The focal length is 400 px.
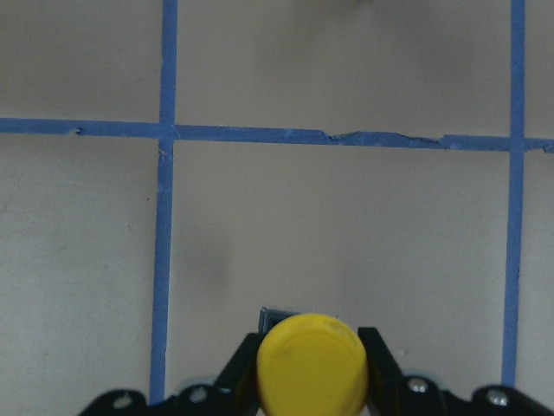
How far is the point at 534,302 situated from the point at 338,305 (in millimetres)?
136

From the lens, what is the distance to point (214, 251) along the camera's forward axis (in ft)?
0.887

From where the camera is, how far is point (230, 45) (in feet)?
0.881

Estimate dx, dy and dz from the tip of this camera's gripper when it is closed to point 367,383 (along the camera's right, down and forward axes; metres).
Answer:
(0.018, 0.001, -0.024)

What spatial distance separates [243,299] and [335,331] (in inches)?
5.59

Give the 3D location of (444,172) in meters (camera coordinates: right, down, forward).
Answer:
(0.113, -0.024, 0.274)

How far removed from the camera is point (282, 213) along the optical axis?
271mm

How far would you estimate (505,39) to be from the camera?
27.4 cm

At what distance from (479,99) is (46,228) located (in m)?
0.304

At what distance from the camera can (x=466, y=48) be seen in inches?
10.74

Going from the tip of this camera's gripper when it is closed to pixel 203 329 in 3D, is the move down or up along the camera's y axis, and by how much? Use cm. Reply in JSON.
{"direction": "down", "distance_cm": 2.4}

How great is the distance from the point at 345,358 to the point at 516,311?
0.202m

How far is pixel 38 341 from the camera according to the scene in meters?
0.269

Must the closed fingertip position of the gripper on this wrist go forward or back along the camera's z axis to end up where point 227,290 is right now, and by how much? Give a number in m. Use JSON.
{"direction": "forward", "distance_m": 0.111}

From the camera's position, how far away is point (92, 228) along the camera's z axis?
26.8 centimetres

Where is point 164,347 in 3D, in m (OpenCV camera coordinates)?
(-0.077, 0.094, 0.270)

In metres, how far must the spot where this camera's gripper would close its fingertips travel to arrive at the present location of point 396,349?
0.139

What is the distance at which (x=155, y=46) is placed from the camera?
26.7 centimetres

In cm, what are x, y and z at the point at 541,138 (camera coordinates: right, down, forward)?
(18.0, -4.8, 27.5)

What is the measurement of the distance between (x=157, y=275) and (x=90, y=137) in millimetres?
102

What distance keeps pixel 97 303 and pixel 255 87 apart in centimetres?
17.9

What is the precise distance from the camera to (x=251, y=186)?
27.0 cm
